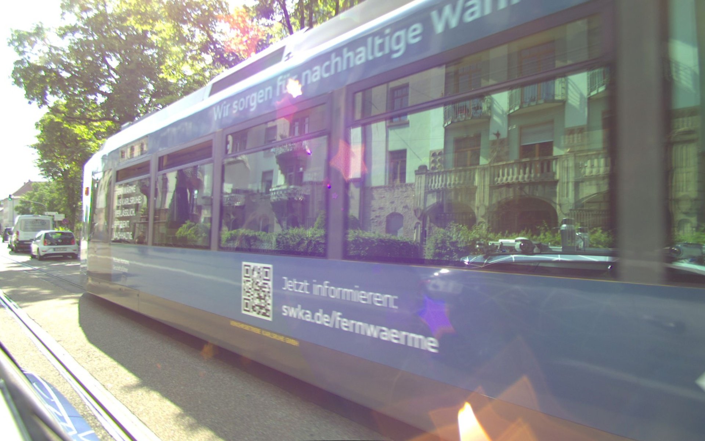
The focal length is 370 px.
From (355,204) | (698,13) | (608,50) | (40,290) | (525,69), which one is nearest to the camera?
(698,13)

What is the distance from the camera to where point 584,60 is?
1.76m

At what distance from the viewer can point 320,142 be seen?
596 cm

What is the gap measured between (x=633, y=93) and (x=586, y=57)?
7.57 ft

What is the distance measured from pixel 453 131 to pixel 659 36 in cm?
295

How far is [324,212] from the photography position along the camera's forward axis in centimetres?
284

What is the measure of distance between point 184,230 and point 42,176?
4636cm

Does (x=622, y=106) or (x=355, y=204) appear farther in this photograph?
(x=622, y=106)

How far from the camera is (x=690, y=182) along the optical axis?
143 centimetres

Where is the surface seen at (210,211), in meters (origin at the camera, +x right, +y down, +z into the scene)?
(-1.52, -0.08, 4.08)

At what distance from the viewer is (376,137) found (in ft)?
8.36

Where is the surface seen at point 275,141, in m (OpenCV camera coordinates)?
(-0.62, -0.66, 3.17)

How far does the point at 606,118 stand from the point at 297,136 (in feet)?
10.0

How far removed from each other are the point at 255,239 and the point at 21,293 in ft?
28.3

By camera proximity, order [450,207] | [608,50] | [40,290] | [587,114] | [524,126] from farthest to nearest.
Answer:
[40,290], [524,126], [587,114], [450,207], [608,50]

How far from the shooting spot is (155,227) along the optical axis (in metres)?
5.01

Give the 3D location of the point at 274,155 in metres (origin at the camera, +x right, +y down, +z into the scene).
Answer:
(-1.33, -1.14, 6.71)

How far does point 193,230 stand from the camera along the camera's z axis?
16.9ft

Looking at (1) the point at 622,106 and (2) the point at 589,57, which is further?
(1) the point at 622,106

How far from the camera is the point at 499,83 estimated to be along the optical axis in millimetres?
2029

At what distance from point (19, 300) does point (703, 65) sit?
10633 millimetres

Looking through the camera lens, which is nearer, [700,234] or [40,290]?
[700,234]

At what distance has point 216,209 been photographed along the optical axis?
13.3 ft
